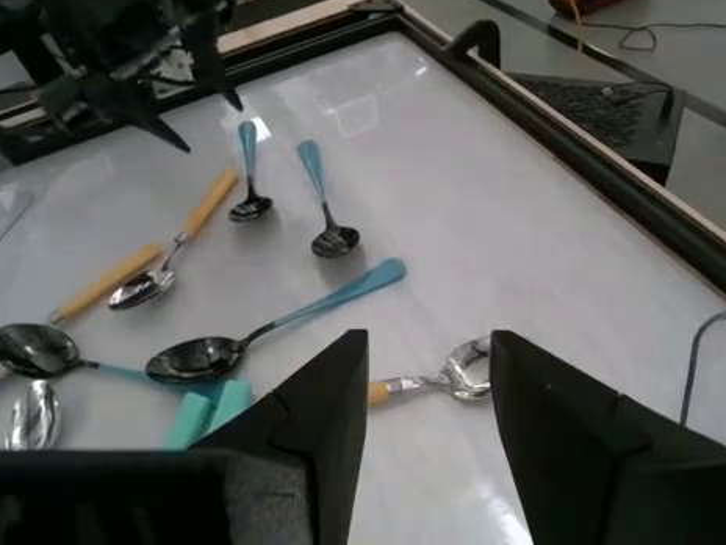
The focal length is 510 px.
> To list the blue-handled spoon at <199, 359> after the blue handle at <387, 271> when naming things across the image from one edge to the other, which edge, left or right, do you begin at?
Right
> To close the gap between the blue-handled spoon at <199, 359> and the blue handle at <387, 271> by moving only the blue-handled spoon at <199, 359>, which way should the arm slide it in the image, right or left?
Right
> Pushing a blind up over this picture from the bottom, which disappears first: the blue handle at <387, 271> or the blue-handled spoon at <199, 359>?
The blue-handled spoon
